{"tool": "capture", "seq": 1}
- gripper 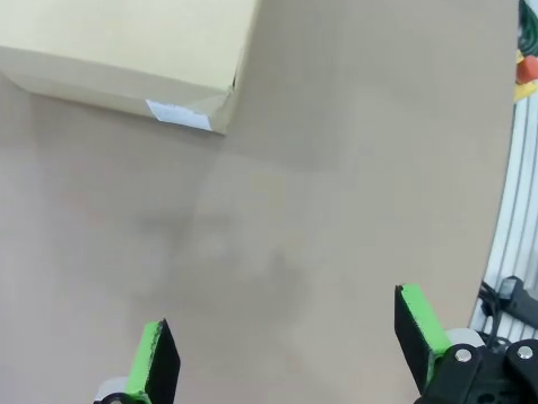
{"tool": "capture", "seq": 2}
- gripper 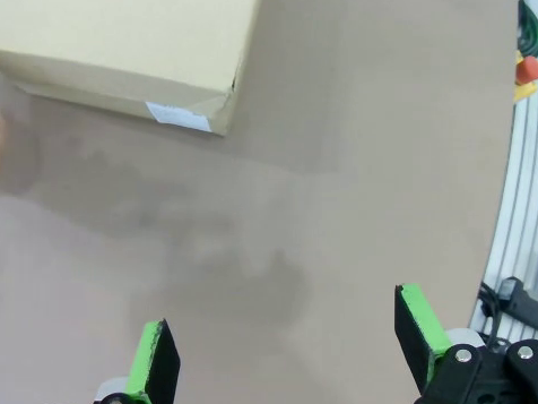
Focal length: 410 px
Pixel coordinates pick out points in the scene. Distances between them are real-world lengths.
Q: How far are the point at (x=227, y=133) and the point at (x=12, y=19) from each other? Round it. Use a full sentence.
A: The 3D distance between the point at (x=227, y=133) and the point at (x=12, y=19) comes to 22 centimetres.
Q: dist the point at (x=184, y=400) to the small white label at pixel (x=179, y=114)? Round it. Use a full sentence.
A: Between the point at (x=184, y=400) and the small white label at pixel (x=179, y=114), the distance is 27 centimetres.
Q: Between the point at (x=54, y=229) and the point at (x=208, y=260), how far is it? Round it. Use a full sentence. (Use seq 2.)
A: Taking depth into account, the point at (x=208, y=260) and the point at (x=54, y=229) are 15 centimetres apart.
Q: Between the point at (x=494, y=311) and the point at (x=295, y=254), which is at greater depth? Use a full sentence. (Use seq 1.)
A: Between the point at (x=494, y=311) and the point at (x=295, y=254), the object deeper in the scene is the point at (x=494, y=311).
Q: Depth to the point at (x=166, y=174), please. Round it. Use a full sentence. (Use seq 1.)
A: Seen from the camera, the point at (x=166, y=174) lies at a depth of 38 centimetres.
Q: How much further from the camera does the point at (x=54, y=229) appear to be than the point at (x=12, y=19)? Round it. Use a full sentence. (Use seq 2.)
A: Seen from the camera, the point at (x=54, y=229) lies further off than the point at (x=12, y=19) by about 11 centimetres.
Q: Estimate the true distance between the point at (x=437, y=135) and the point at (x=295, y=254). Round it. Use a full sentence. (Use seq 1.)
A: The Euclidean distance from the point at (x=437, y=135) to the point at (x=295, y=254) measures 20 centimetres.
